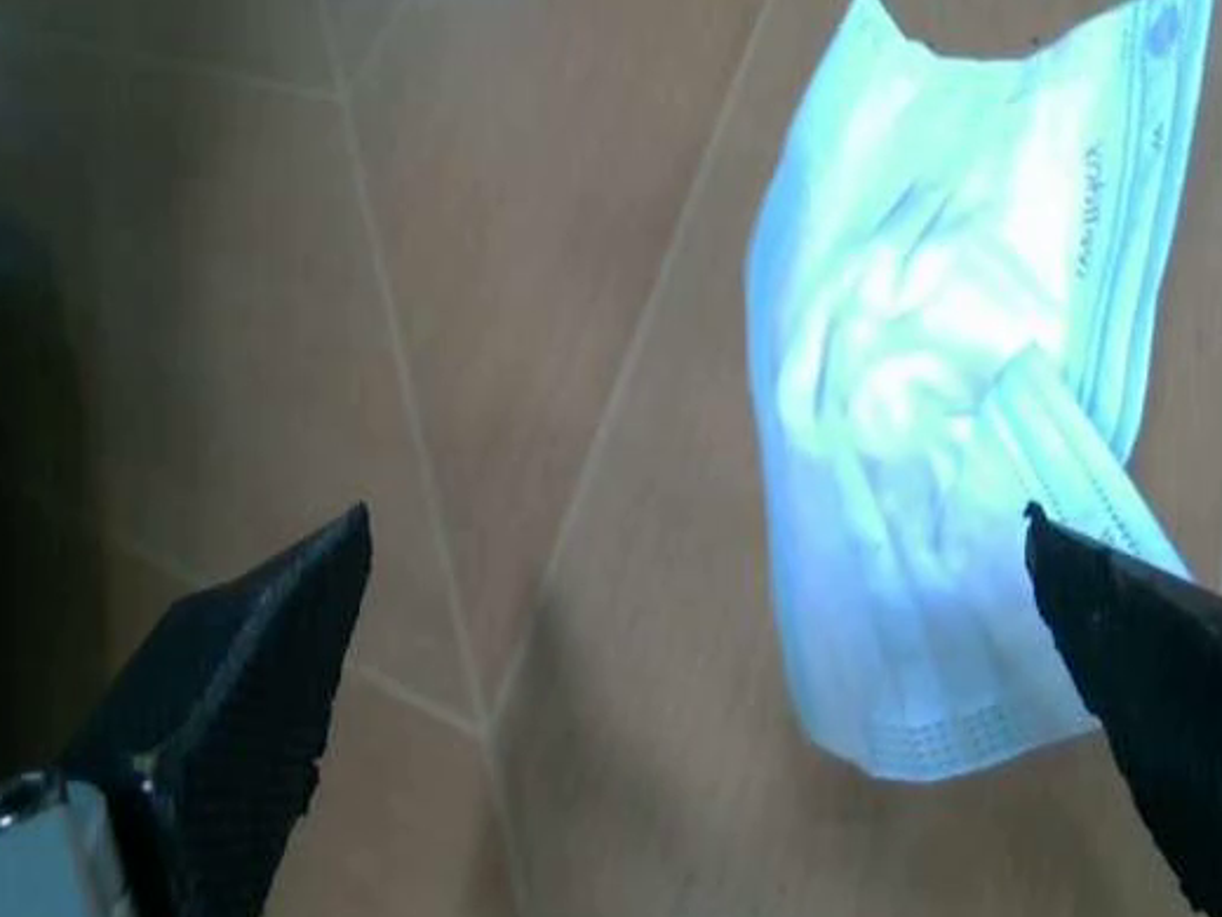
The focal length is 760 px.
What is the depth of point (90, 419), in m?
0.248
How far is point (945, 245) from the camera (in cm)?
18.4
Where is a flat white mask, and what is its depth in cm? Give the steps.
Location: (974, 377)
Opposite edges: (748, 358), (1148, 375)
Size in the image = √((1148 - 748)² + (375 - 358)²) = 400 px
True size ≈ 9.0 cm
Distance from the camera = focal length · true size / size in the image = 760 · 9.0 / 400 = 17.1 cm
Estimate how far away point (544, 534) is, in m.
0.203
